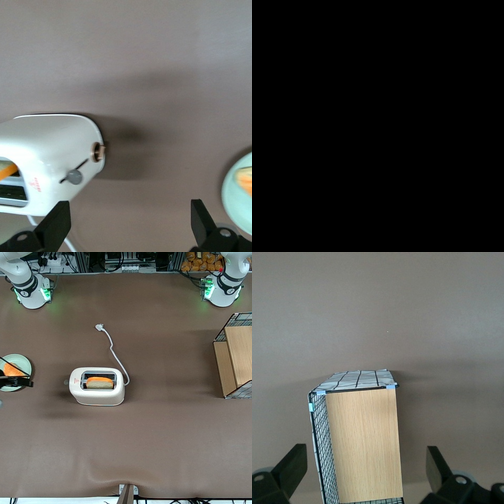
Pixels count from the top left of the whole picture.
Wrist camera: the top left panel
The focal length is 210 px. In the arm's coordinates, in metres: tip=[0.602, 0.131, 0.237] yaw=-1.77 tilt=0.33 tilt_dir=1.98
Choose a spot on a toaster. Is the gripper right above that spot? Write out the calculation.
Toaster: pixel (41, 153)
Where the gripper would land: (176, 117)
Gap right in the image: about -0.161 m
Gap up in the image: about -0.018 m
Image right, in the arm's axes = (cos(yaw), sin(yaw)) = (cos(-1.77), sin(-1.77)) = (-0.198, -0.980)
Image up, in the arm's axes = (-sin(yaw), cos(yaw)) = (0.980, -0.198)
Move = gap right * image right + gap up * image up = -0.161 * (-0.198, -0.980) + (-0.018) * (0.980, -0.198) = (0.014, 0.161) m
Target = tip + move = (0.602, 0.131) + (0.014, 0.161) = (0.616, 0.292) m
Length of the move = sqrt(0.014^2 + 0.161^2) = 0.162 m
Lined up (within 0.02 m)? 0.162 >= 0.02, so no
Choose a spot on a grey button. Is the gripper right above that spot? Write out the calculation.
Grey button: pixel (75, 177)
Where the gripper would land: (176, 117)
Gap right in the image: about -0.126 m
Gap up in the image: about -0.060 m
Image right, in the arm's axes = (cos(yaw), sin(yaw)) = (cos(-1.77), sin(-1.77)) = (-0.198, -0.980)
Image up, in the arm's axes = (-sin(yaw), cos(yaw)) = (0.980, -0.198)
Move = gap right * image right + gap up * image up = -0.126 * (-0.198, -0.980) + (-0.060) * (0.980, -0.198) = (-0.034, 0.135) m
Target = tip + move = (0.602, 0.131) + (-0.034, 0.135) = (0.568, 0.266) m
Length of the move = sqrt((-0.034)^2 + 0.135^2) = 0.139 m
Lined up (within 0.02 m)? 0.139 >= 0.02, so no
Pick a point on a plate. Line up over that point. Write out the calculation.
Plate: pixel (238, 212)
Where the gripper would land: (176, 117)
Gap right in the image: about 0.125 m
Gap up in the image: about -0.179 m
Image right, in the arm's axes = (cos(yaw), sin(yaw)) = (cos(-1.77), sin(-1.77)) = (-0.198, -0.980)
Image up, in the arm's axes = (-sin(yaw), cos(yaw)) = (0.980, -0.198)
Move = gap right * image right + gap up * image up = 0.125 * (-0.198, -0.980) + (-0.179) * (0.980, -0.198) = (-0.200, -0.087) m
Target = tip + move = (0.602, 0.131) + (-0.200, -0.087) = (0.402, 0.044) m
Length of the move = sqrt((-0.200)^2 + (-0.087)^2) = 0.218 m
Already lined up (within 0.02 m)? 0.218 >= 0.02, so no
